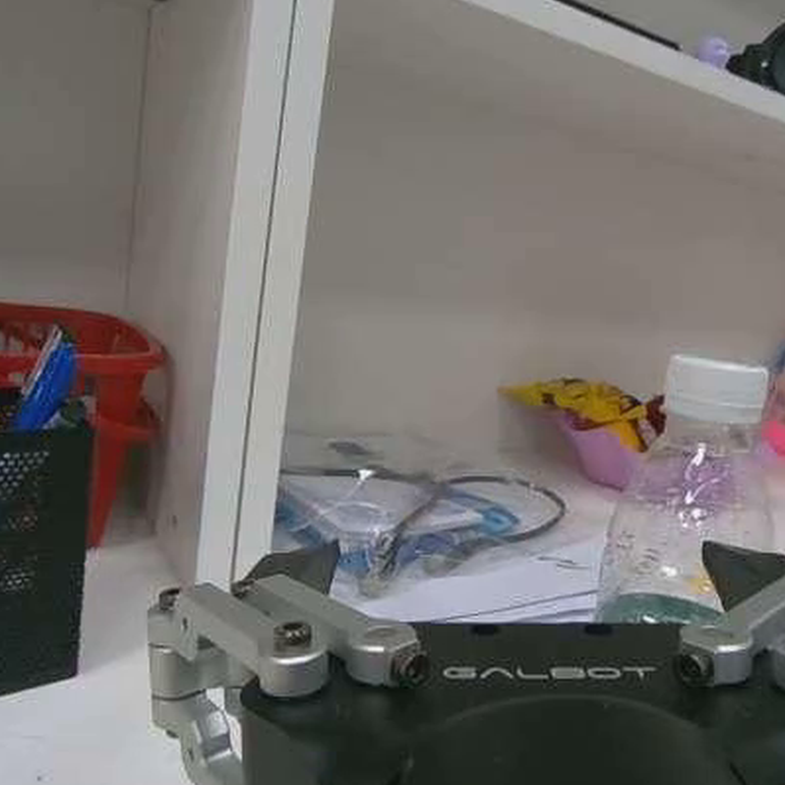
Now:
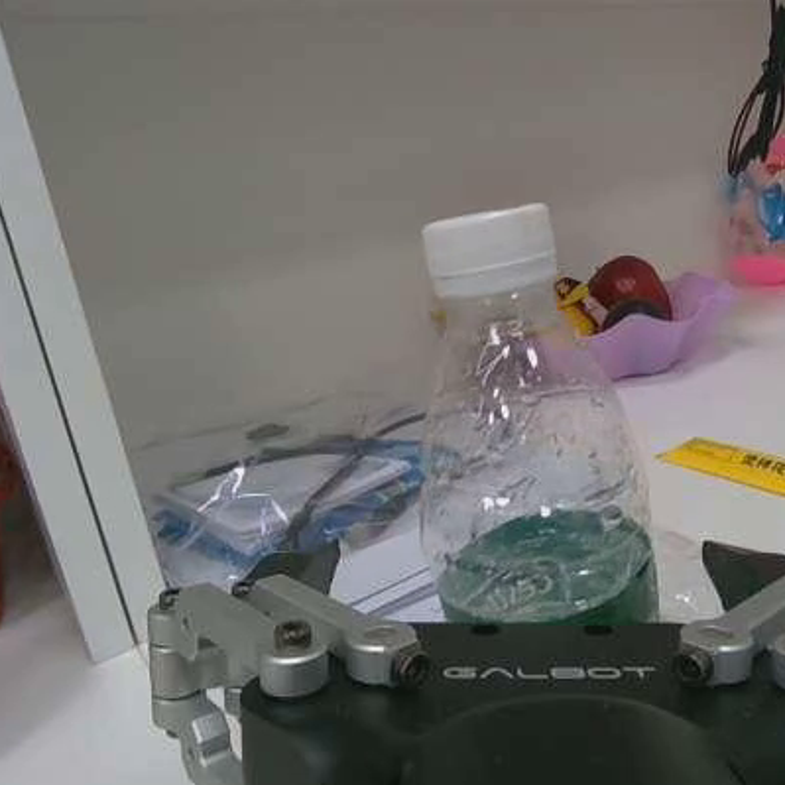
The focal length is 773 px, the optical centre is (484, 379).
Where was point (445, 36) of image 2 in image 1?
[589, 160]
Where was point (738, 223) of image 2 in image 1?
[777, 392]
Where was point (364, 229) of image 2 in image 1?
[471, 299]
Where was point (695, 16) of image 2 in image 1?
out of view
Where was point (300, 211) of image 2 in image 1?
[425, 267]
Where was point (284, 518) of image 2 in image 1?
[388, 530]
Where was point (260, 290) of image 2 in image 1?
[370, 323]
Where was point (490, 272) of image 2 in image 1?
[719, 404]
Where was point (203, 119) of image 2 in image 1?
[376, 166]
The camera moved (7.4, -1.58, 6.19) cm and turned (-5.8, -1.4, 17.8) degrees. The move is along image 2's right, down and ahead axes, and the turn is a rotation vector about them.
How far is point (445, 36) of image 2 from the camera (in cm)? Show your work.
In image 1: (589, 160)
Lens distortion: small
Without the rotation = (589, 160) rotated by (5.8, 1.4, -17.8) degrees = (525, 47)
Parallax in x = 525 - 445 = 80 px
Pixels from centre = 525 - 484 = 41 px
Depth = (focal length × move right - pixels from centre × move ahead) / parallax = (773 × 7.4 - 41 × 6.19) / 80 = (5720.2 - 253.79) / 80 = 5466.41 / 80 = 68.3 cm
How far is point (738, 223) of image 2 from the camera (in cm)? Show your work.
In image 1: (777, 392)
Lens distortion: small
Without the rotation = (777, 392) rotated by (5.8, 1.4, -17.8) degrees = (779, 220)
Parallax in x = 779 - 738 = 41 px
Pixels from centre = 779 - 484 = 295 px
Depth = (focal length × move right - pixels from centre × move ahead) / parallax = (773 × 7.4 - 295 × 6.19) / 41 = (5720.2 - 1826.05) / 41 = 3894.15 / 41 = 95.0 cm
